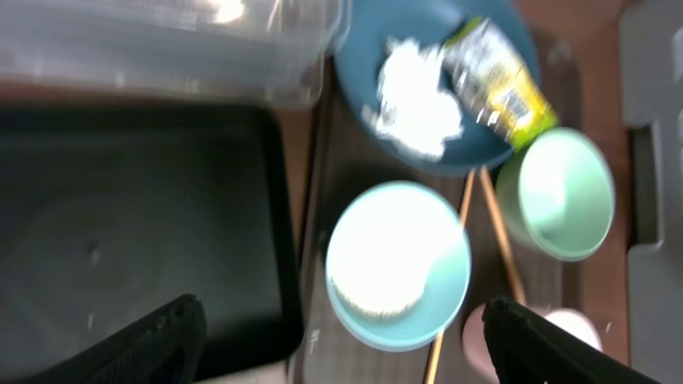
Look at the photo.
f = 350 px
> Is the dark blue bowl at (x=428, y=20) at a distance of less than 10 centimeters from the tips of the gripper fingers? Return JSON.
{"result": false}
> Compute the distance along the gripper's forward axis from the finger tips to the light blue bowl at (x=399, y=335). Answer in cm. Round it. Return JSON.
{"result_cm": 12}
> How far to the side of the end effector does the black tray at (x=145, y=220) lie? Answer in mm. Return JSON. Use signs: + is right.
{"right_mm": -144}
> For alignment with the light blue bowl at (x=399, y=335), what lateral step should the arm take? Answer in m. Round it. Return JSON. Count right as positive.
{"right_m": 0.04}
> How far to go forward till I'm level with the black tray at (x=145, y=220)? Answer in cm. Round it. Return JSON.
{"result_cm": 15}
